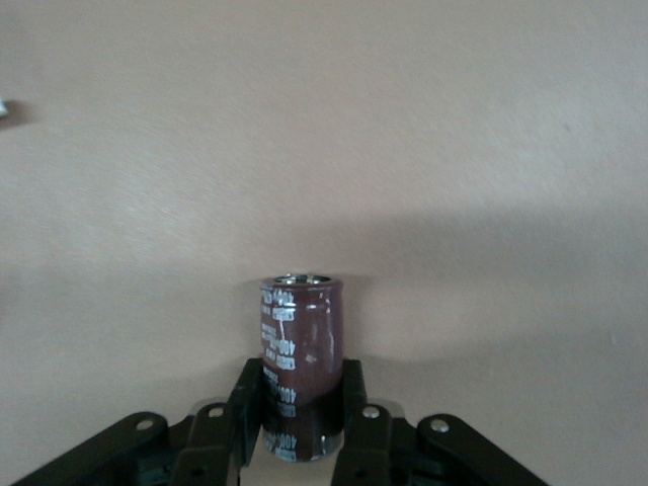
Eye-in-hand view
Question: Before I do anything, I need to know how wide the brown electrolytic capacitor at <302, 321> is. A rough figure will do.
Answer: I'd say 28 millimetres.

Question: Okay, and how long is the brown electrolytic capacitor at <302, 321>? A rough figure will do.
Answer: close to 66 millimetres

